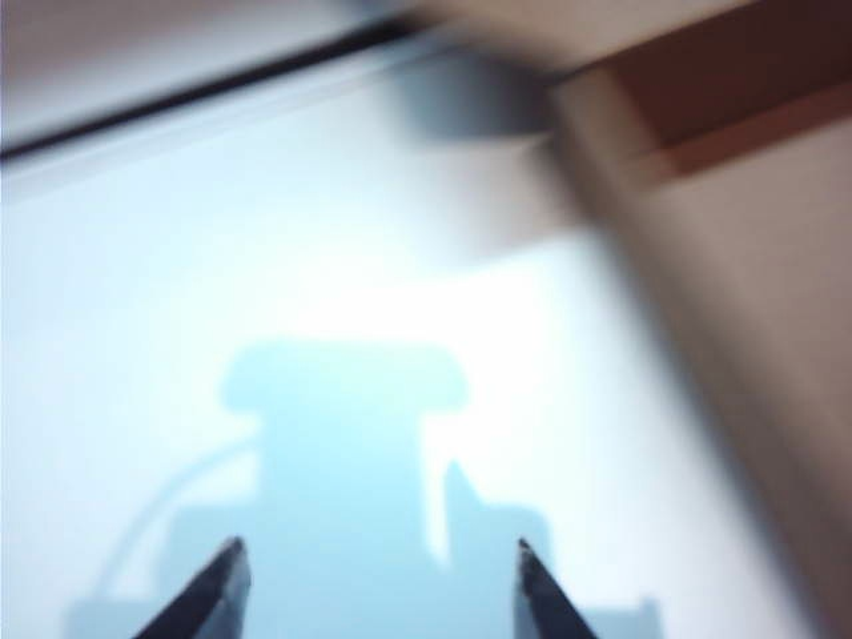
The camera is 21.0 cm above the work surface.
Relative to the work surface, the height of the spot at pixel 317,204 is 0.0 cm.
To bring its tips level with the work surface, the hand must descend 10.9 cm.
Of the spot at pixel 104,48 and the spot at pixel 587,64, the spot at pixel 104,48 is lower.
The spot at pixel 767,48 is 4.4 cm above the work surface.
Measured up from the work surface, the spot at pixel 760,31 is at 5.2 cm.
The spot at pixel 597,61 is 6.2 cm above the work surface.
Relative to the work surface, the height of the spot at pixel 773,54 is 3.9 cm.
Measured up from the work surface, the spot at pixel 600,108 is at 5.6 cm.
